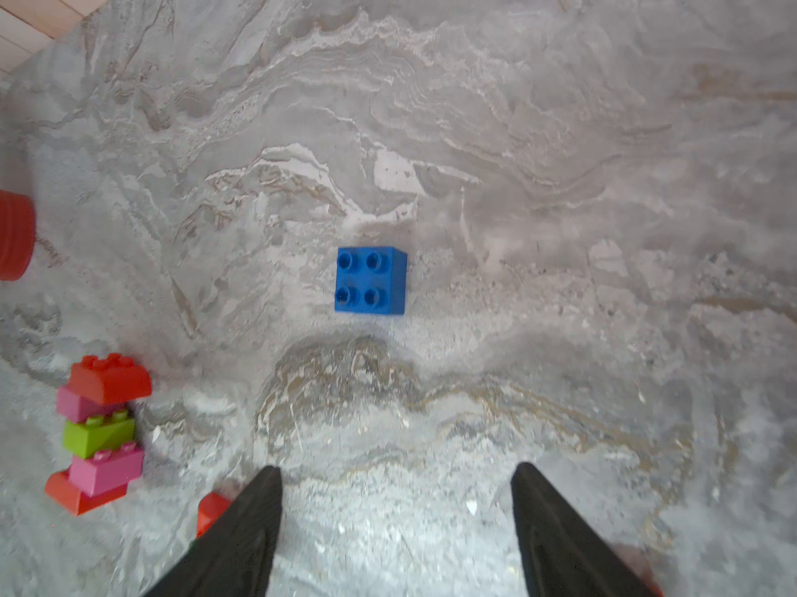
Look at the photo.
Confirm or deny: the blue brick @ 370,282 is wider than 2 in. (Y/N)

N

